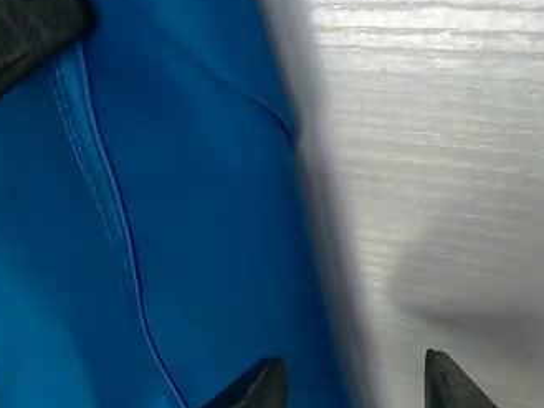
- The spot at (53, 0) or the spot at (22, 238): which one is nearer the camera? Use a full sentence.
- Comparing how far the spot at (53, 0) and the spot at (22, 238) are from the camera, the nearer is the spot at (53, 0).
- is the spot at (462, 167) closer than 30 centimeters to the camera
- yes
- Need depth of the spot at (397, 355) from the camera. Report lengths in centimetres. No need to be exact. Answer in a sentence.
- The distance between the camera and the spot at (397, 355) comes out to 17 centimeters.
